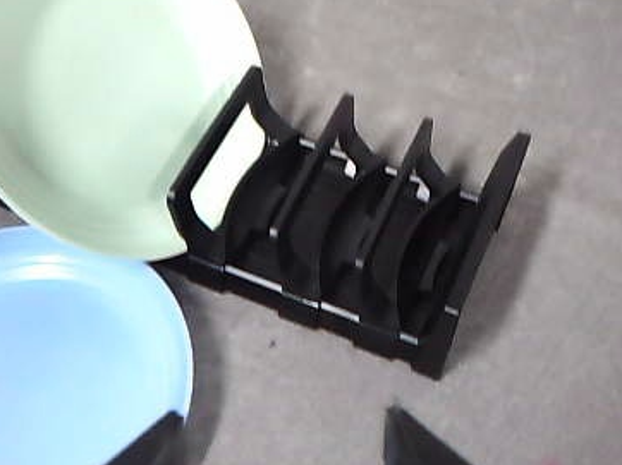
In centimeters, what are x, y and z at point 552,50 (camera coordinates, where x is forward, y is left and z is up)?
(55.4, -16.8, 12.7)

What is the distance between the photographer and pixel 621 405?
1.360 feet

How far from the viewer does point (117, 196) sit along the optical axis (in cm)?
44.1

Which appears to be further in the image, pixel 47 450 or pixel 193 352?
pixel 193 352

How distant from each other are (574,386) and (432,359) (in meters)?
0.081

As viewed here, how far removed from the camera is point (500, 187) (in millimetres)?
399

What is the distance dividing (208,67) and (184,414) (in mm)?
217

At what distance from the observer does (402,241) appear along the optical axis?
0.444 meters

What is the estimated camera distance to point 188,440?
407 millimetres

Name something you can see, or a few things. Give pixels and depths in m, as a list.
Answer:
- rack (370, 235): 0.382 m
- green plate (97, 72): 0.448 m

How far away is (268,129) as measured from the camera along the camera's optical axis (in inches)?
18.60

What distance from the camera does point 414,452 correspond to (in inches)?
4.03

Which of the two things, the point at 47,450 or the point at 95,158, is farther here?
the point at 95,158

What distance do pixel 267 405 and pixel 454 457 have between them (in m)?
0.323

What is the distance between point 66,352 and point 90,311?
2.7cm

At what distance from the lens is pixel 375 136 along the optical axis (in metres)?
0.515

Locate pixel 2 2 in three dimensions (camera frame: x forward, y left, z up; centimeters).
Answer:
(40.1, 16.0, 12.0)

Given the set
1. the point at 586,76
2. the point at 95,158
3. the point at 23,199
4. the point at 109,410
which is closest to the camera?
the point at 23,199
